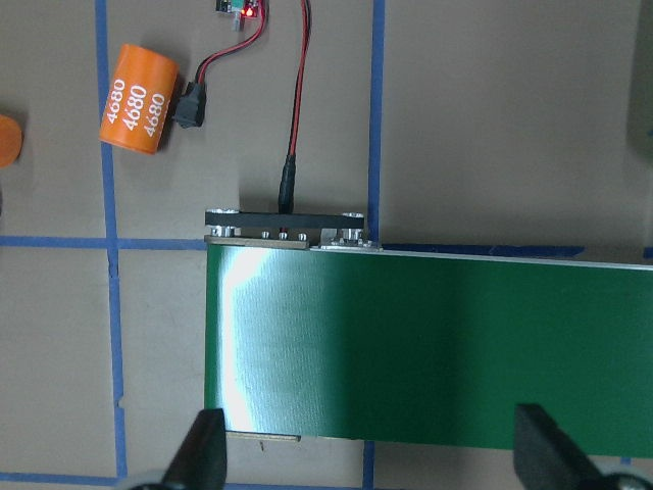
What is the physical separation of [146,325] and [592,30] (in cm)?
46.8

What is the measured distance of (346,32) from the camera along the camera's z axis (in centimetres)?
40.0

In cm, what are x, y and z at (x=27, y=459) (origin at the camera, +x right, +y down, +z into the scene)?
(-29.8, 21.0, 46.4)

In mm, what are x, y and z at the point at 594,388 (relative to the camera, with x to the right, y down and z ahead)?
(203, 108, 361)

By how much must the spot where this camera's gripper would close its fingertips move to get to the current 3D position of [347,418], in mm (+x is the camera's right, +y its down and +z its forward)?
(2, 76, 208)

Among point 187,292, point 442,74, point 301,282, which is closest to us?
point 301,282

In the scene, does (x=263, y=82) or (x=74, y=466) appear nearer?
(x=263, y=82)

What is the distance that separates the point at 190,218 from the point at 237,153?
7.3 centimetres

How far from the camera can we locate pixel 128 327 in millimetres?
443

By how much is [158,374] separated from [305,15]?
0.35 metres

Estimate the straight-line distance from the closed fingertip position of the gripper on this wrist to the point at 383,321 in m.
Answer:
0.20

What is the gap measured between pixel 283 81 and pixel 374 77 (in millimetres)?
79

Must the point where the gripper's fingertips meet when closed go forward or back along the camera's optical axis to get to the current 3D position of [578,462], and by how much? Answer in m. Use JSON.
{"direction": "back", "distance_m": 0.050}

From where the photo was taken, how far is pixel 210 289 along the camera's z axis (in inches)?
14.23

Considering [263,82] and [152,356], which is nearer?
[263,82]

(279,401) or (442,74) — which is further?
(442,74)

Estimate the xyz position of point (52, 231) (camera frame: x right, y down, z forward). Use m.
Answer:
(-0.254, -0.014, 0.433)

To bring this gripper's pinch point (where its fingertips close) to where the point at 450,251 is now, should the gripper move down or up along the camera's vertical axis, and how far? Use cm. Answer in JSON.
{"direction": "up", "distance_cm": 5.3}

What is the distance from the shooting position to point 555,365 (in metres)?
0.36

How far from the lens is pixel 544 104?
0.40m

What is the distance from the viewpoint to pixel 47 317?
444 mm

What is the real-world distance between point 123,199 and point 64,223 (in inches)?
2.37

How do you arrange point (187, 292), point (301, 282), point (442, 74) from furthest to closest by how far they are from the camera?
point (187, 292), point (442, 74), point (301, 282)

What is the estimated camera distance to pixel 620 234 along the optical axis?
0.41 m

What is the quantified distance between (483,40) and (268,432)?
1.200 feet

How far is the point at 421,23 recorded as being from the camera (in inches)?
15.65

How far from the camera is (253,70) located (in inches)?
16.06
